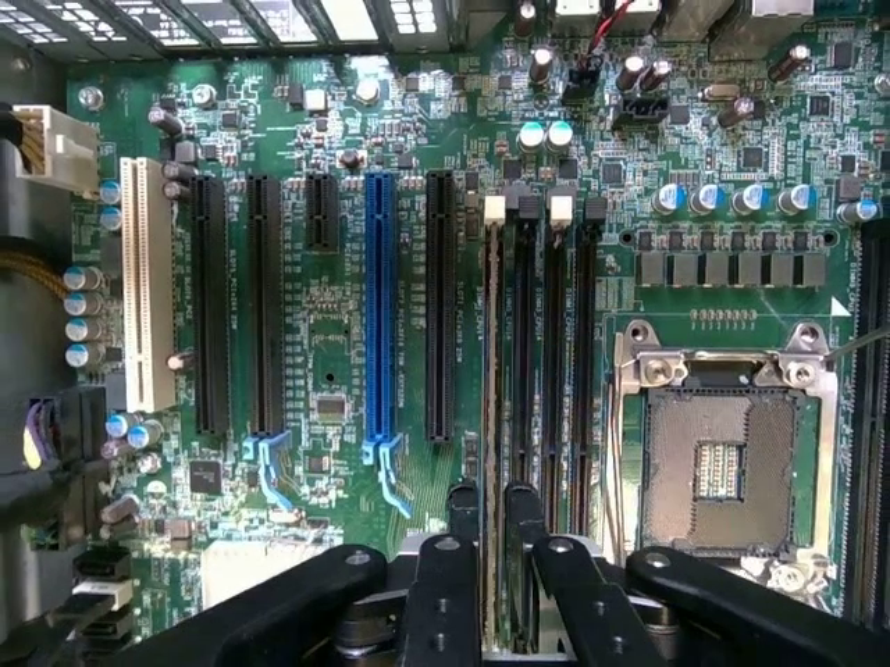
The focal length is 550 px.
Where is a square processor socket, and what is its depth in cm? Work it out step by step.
Location: (718, 443)
Edges: (715, 555), (723, 390)
Size in the image = sqrt((723 - 715)**2 + (555 - 390)**2) = 165 px
Real size ~ 5.7 cm
Depth = focal length * real size / size in the image = 550 * 5.7 / 165 = 19.0 cm
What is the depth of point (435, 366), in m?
0.188
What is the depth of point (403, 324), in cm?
19.2
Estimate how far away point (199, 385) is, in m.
0.189
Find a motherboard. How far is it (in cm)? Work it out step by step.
Location: (399, 277)
Edges: (73, 338), (856, 328)
Size in the image = sqrt((856 - 73)**2 + (338 - 328)**2) = 783 px
Real size ~ 26.9 cm
Depth = focal length * real size / size in the image = 550 * 26.9 / 783 = 18.9 cm
